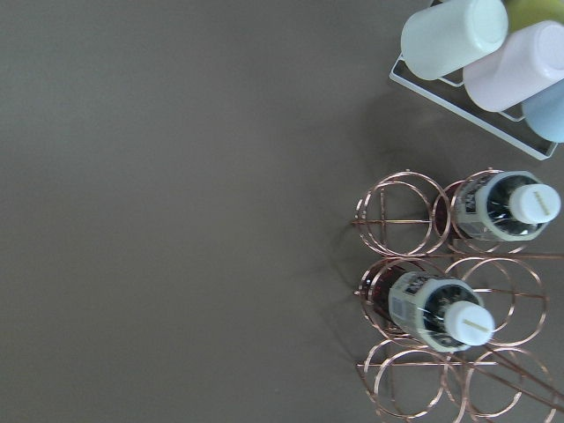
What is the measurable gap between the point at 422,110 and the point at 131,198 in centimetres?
40.1

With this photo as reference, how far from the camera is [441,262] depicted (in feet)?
1.735

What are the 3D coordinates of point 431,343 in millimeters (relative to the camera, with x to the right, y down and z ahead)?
(130, 113, 359)

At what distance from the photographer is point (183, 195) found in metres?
0.536

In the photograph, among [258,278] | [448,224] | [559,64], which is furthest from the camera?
[258,278]

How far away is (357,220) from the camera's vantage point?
53.2 cm

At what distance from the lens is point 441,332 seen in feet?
1.155

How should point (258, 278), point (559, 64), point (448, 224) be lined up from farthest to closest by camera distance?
1. point (258, 278)
2. point (448, 224)
3. point (559, 64)

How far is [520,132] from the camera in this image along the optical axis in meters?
0.534

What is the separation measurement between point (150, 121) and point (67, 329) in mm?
288

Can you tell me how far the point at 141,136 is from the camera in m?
0.543

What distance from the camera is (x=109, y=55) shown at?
0.552 meters

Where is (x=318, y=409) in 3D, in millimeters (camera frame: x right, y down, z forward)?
(45, 244, 512)

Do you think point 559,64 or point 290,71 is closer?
point 559,64

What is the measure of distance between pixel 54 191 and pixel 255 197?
263 millimetres

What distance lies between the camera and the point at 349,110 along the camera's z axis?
0.546 meters

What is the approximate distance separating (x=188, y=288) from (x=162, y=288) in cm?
3.3

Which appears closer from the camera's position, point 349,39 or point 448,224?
point 448,224

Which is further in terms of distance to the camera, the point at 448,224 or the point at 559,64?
the point at 448,224

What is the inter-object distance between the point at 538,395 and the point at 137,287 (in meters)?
0.525

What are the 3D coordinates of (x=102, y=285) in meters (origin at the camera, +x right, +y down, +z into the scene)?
(-0.230, 0.092, 0.524)

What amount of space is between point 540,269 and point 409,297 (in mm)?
258

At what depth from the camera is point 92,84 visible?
0.549m
